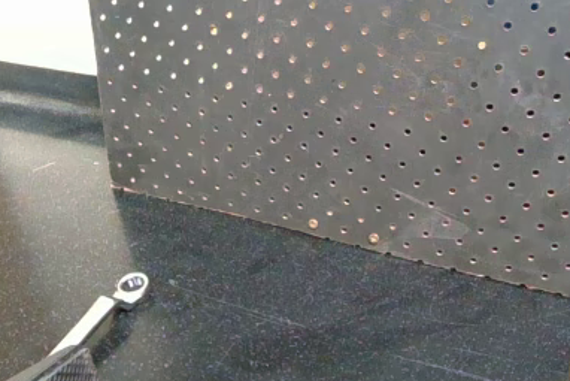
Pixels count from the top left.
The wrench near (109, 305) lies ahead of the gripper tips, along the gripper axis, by 0.166 m.
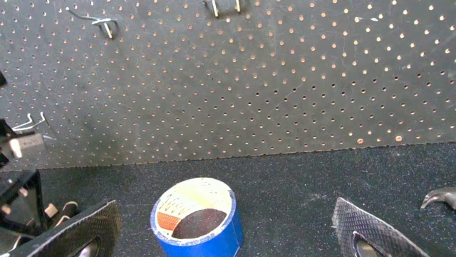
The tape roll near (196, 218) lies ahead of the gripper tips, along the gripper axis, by 0.129 m.
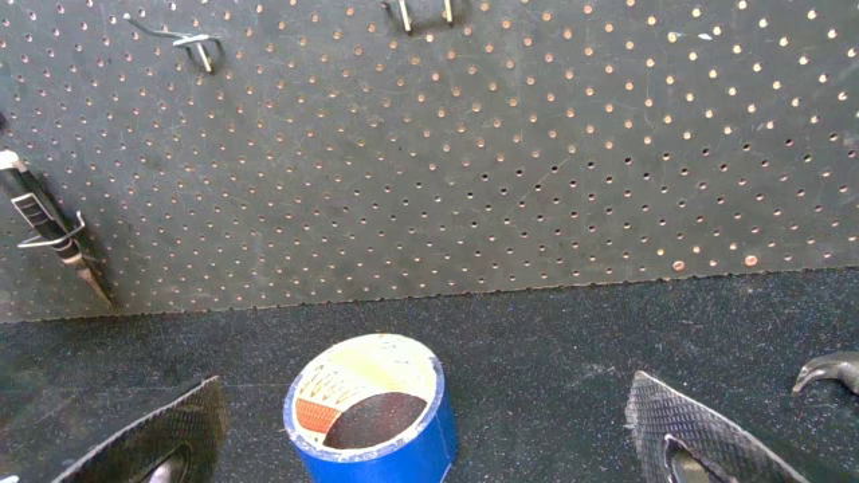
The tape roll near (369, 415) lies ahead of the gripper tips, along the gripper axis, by 0.126 m.
